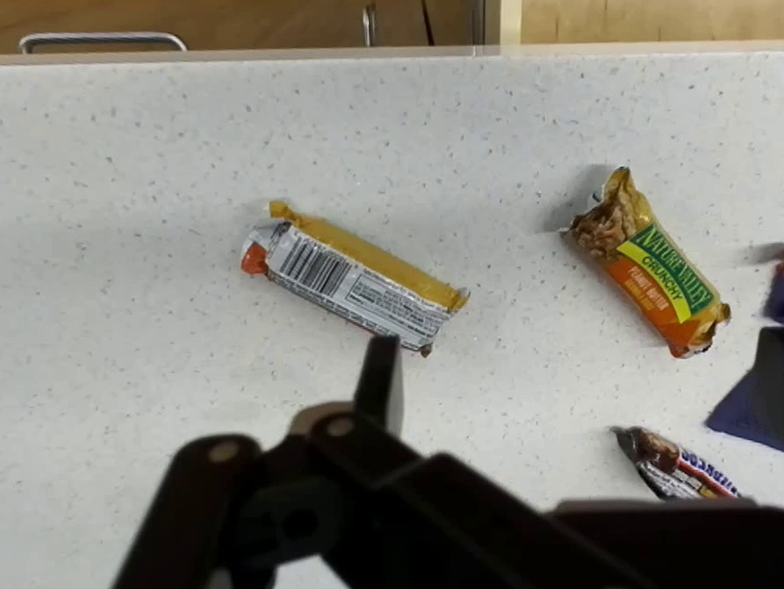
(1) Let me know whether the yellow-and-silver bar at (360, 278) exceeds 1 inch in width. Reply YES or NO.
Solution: YES
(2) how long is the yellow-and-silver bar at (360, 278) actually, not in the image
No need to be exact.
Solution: 5 inches
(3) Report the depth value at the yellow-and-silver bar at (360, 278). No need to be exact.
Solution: 14 inches
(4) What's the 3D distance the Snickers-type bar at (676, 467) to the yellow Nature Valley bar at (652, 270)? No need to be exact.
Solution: 6 inches
